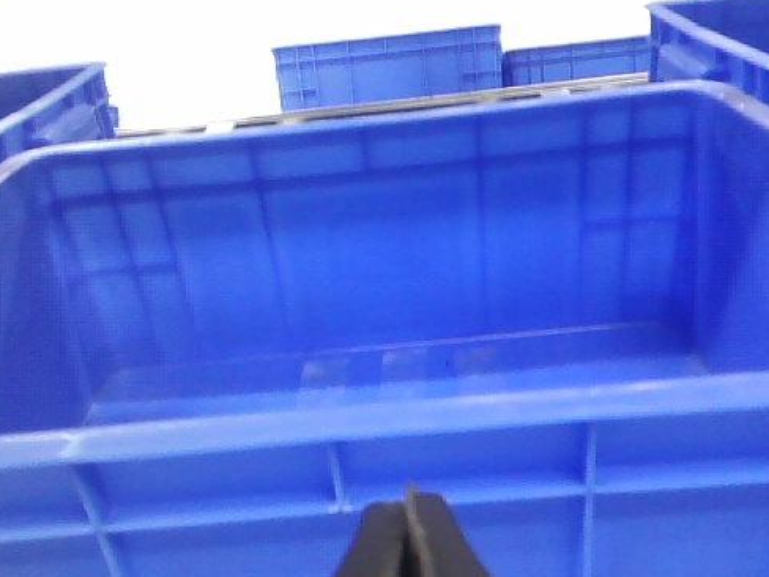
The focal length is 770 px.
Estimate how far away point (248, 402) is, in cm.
49.1
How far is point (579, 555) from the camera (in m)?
0.22
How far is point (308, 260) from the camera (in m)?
0.50
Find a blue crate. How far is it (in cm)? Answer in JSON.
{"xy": [424, 63], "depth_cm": 135.5}
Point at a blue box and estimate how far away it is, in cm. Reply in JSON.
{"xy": [610, 55], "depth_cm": 161.2}
